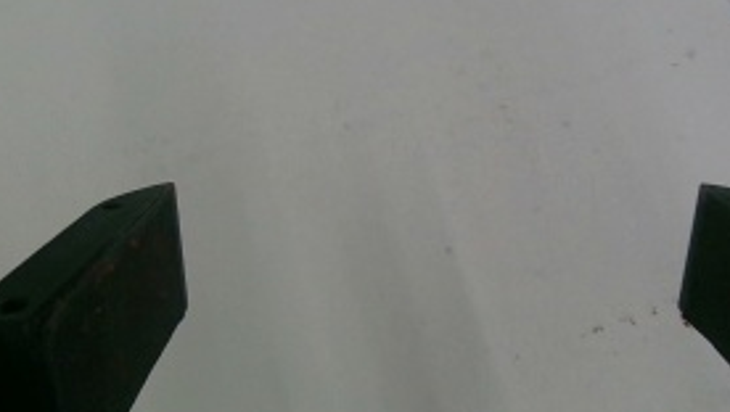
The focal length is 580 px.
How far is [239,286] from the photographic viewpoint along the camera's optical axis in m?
0.205

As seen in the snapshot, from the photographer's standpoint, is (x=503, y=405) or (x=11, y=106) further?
(x=11, y=106)

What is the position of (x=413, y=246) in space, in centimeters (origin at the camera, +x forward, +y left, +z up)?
(20.5, -1.8, -1.4)

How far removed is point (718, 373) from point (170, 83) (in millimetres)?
222

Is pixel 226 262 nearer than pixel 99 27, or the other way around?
pixel 226 262

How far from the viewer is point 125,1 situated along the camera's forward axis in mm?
229

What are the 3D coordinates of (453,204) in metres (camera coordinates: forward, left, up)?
(0.207, -0.032, 0.001)

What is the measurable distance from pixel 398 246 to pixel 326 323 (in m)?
0.036

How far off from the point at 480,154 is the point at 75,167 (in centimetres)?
15.1

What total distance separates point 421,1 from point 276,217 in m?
0.102

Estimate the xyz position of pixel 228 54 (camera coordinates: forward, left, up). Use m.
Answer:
(0.223, 0.053, 0.060)

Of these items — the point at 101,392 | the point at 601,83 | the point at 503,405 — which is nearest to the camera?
the point at 101,392

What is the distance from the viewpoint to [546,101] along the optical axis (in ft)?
0.700

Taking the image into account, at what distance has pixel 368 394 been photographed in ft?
0.643

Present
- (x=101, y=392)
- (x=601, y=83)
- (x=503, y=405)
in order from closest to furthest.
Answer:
(x=101, y=392), (x=503, y=405), (x=601, y=83)

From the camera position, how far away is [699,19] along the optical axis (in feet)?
0.714

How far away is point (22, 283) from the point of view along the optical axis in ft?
0.222

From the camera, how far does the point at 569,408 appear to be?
0.192 metres

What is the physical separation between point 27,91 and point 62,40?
0.024 m

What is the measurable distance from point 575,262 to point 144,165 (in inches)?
6.33

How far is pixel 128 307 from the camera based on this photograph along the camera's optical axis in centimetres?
7.9

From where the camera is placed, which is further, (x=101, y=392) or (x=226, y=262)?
(x=226, y=262)

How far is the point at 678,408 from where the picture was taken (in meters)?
0.191
